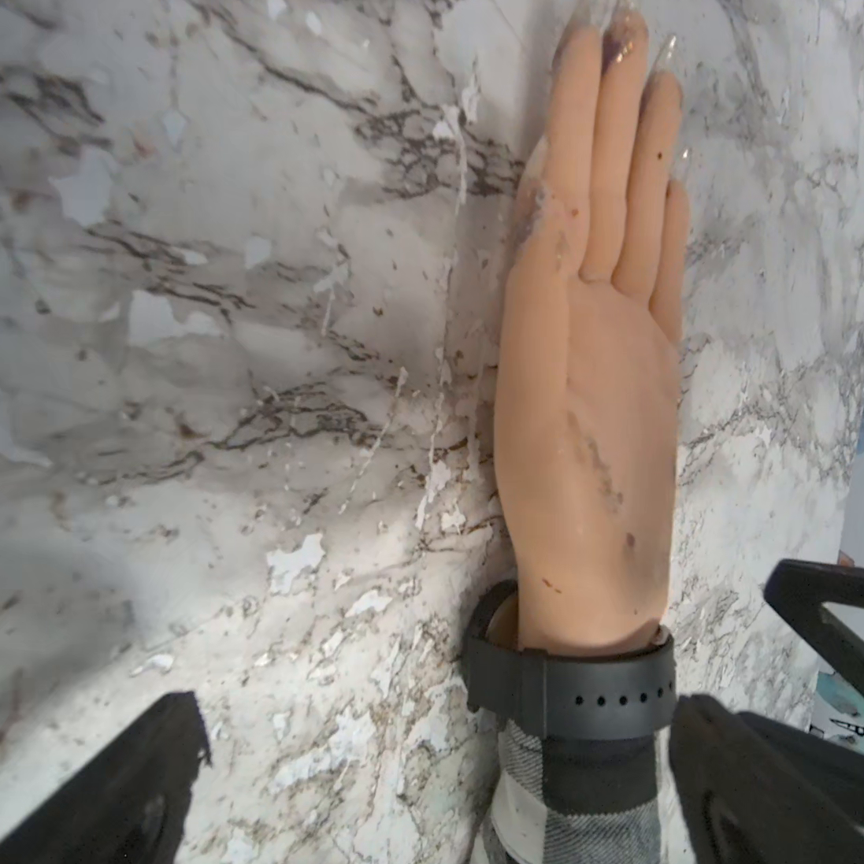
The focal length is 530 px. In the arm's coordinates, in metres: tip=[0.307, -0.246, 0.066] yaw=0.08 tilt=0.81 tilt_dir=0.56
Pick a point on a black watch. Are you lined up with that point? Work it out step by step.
Black watch: at (606, 696)
Going straight down, the gripper lands at: (291, 612)
Offset right in the image ≈ 0.073 m
Offset up in the image ≈ -0.032 m
Image right, in the arm's axes = (cos(yaw), sin(yaw)) = (cos(0.08), sin(0.08)) = (0.997, 0.080)
Image up, in the arm's axes = (-sin(yaw), cos(yaw)) = (-0.080, 0.997)
Move = offset right * image right + offset up * image up = 0.073 * (0.997, 0.080) + (-0.032) * (-0.080, 0.997) = (0.075, -0.026) m
Target = tip + move = (0.307, -0.246) + (0.075, -0.026) = (0.382, -0.272) m
Length of the move = sqrt(0.075^2 + (-0.026)^2) = 0.079 m
Lined up (within 0.02 m)? 0.079 >= 0.02, so no
